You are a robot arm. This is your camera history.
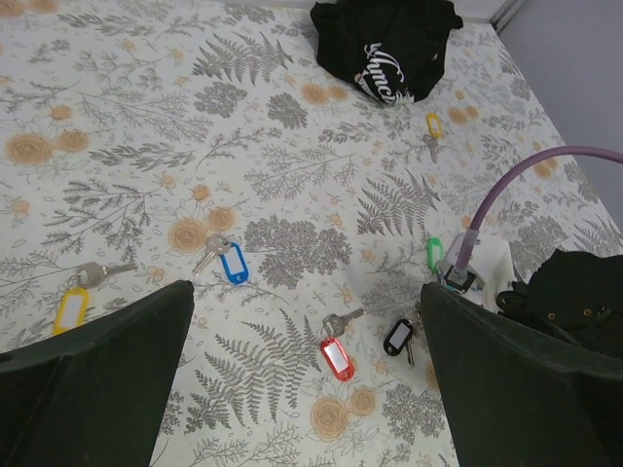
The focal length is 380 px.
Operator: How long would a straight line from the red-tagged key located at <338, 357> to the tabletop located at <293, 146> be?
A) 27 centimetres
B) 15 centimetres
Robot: A
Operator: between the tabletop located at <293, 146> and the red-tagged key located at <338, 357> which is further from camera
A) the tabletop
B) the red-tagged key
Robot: A
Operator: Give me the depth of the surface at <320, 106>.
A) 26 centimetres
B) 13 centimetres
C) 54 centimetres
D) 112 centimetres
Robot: C
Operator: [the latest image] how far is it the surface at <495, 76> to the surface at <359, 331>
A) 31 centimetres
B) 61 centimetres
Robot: B
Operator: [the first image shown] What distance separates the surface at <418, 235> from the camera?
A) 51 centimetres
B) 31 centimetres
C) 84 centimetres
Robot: A
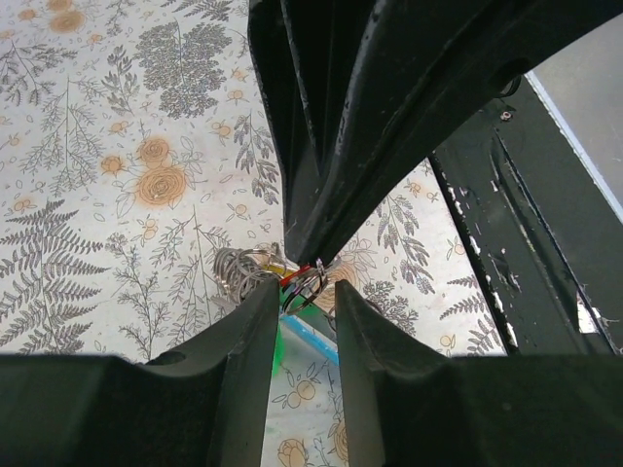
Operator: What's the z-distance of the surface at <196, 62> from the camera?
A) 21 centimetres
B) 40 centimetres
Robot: B
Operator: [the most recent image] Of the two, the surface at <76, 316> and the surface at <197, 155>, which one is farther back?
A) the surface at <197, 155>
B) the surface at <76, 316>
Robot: A
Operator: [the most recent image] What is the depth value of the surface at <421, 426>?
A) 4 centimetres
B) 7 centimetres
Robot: A
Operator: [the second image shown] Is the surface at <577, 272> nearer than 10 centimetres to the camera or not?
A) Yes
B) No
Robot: B
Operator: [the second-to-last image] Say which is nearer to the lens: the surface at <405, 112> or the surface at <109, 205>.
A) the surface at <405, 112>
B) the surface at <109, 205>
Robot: B
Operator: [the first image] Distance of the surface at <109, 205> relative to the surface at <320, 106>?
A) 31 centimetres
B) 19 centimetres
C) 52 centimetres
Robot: A
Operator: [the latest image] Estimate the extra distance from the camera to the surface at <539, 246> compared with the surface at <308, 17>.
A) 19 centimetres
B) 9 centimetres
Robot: A
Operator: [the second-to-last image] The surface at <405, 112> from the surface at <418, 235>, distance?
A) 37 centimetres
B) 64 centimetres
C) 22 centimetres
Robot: C
